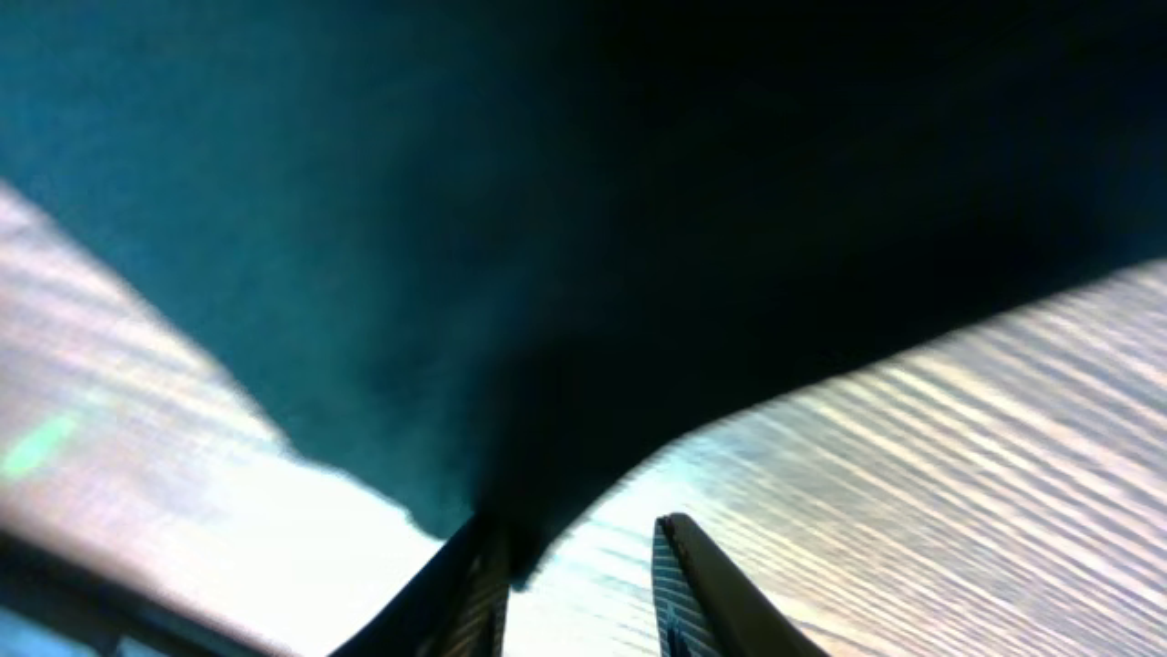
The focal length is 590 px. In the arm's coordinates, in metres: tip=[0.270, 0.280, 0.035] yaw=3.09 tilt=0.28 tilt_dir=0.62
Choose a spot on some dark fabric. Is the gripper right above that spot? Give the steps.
Dark fabric: at (524, 227)
Going straight down, the gripper lands at: (622, 376)
Offset right in the image ≈ -0.021 m
Offset up in the image ≈ 0.033 m
Image right, in the arm's axes = (cos(yaw), sin(yaw)) = (cos(3.09), sin(3.09)) = (-0.999, 0.052)
Image up, in the arm's axes = (-sin(yaw), cos(yaw)) = (-0.052, -0.999)
Move = offset right · image right + offset up · image up = -0.021 · (-0.999, 0.052) + 0.033 · (-0.052, -0.999) = (0.019, -0.034) m
New position = tip + move = (0.270, 0.280) + (0.019, -0.034) = (0.289, 0.246) m
Length of the move = √(0.019² + (-0.034)²) = 0.039 m
Lined up (within 0.02 m)? 0.039 ≥ 0.02, so no
